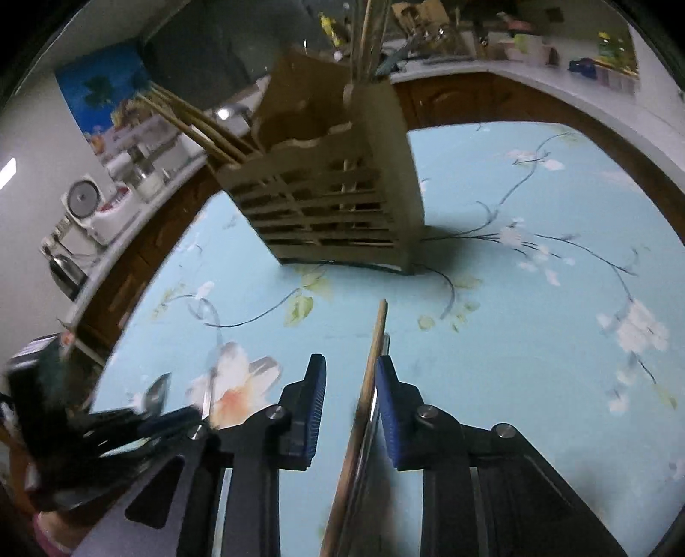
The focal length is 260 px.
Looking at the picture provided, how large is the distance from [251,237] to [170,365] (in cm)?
17.8

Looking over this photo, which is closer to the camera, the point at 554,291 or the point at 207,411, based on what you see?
the point at 554,291

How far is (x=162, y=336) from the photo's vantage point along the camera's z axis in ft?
0.832

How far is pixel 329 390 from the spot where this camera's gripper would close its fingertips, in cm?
3.3

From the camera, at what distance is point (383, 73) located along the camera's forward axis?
0.121m

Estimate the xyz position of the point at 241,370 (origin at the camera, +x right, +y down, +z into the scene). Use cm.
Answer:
(-8.0, 5.9, 18.4)

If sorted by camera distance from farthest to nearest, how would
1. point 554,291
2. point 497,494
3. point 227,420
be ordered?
point 227,420 > point 554,291 > point 497,494

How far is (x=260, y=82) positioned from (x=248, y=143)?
1582 millimetres

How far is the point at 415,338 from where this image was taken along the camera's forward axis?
15.2 cm

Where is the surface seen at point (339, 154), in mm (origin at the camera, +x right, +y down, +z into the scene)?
(-4, -75, 128)

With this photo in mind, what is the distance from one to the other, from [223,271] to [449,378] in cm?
25.9

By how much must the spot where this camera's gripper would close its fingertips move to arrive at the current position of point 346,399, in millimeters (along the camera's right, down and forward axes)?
(-2, 25, 15)

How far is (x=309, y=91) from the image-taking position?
15.0 centimetres

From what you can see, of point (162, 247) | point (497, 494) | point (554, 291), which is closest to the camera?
point (497, 494)

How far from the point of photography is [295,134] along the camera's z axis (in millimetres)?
157

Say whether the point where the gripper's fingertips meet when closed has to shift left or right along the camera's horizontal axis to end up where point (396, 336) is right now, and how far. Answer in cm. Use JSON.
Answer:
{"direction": "right", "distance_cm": 2.9}

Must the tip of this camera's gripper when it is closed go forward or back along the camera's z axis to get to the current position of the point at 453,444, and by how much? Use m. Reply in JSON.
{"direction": "back", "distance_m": 0.073}

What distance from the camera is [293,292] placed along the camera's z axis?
215mm

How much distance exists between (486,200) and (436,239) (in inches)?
2.72

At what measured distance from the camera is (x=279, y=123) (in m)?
0.144

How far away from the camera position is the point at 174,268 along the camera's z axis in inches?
13.96

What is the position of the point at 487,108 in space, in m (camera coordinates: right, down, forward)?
(0.554, -0.729, 0.733)

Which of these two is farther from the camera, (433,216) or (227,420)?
(433,216)

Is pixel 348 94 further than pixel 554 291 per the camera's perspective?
No

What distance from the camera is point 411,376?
5.45 inches

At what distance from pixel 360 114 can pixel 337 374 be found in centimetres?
14.6

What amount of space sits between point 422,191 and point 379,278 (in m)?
0.116
